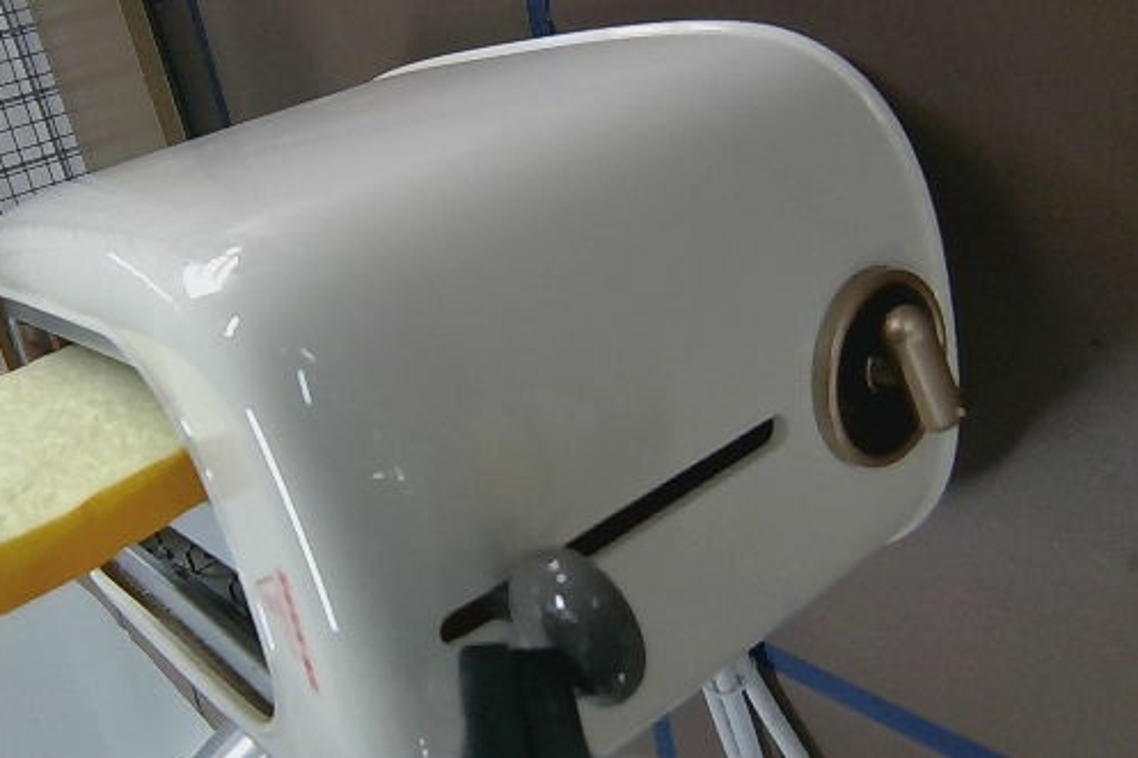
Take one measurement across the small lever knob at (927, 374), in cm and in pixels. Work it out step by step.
True size ≈ 2.5 cm
Opposite edges: (897, 308), (952, 427)
Size in pixels = √((952 - 897)² + (427 - 308)²) = 131 px
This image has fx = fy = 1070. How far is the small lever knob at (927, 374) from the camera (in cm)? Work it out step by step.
Distance from the camera = focal length × true size / size in pixels = 1070 × 2.5 / 131 = 20.4 cm
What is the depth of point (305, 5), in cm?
41.8
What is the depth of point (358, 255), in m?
0.172
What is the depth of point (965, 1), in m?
0.214
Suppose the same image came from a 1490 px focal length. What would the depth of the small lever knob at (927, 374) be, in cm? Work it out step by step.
Distance from the camera = focal length × true size / size in pixels = 1490 × 2.5 / 131 = 28.4 cm
